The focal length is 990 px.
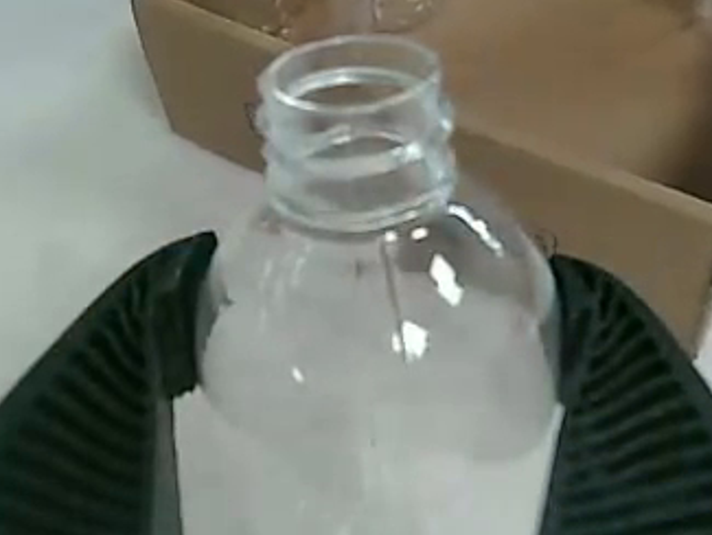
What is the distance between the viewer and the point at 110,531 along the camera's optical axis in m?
0.09

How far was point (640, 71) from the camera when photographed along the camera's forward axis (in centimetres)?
31.3

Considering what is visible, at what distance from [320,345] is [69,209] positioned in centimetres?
18.0

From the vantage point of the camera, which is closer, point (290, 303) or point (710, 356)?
point (290, 303)

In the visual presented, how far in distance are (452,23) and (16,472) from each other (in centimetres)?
26.5

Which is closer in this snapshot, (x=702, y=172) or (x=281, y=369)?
(x=281, y=369)

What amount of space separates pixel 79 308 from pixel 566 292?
6.66 inches

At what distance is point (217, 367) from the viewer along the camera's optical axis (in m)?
0.13

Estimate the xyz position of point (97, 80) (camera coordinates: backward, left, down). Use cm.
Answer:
(-32.3, 8.5, -6.2)

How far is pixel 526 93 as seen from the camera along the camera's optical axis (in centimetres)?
30.9

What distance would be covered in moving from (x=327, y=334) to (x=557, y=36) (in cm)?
22.9

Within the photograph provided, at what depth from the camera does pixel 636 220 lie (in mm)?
213

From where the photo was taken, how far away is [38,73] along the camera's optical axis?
0.33m

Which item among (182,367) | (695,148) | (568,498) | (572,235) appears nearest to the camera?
(568,498)

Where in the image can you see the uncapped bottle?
(373, 343)

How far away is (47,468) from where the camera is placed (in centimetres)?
9.5

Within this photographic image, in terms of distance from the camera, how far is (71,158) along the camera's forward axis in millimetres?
299

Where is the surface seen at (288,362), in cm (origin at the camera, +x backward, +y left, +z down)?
(-12.5, 0.8, 1.2)
